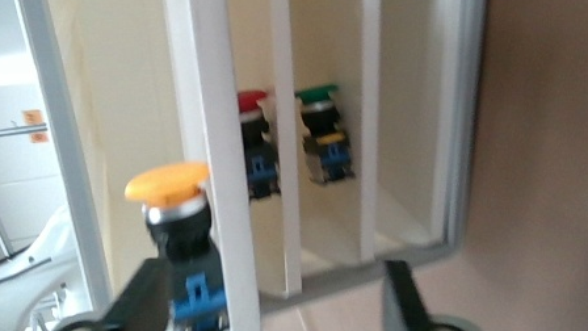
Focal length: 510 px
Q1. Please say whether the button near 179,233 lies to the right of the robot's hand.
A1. No

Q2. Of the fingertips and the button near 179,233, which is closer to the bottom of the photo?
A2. The fingertips

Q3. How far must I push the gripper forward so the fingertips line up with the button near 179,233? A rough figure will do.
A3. 94 millimetres

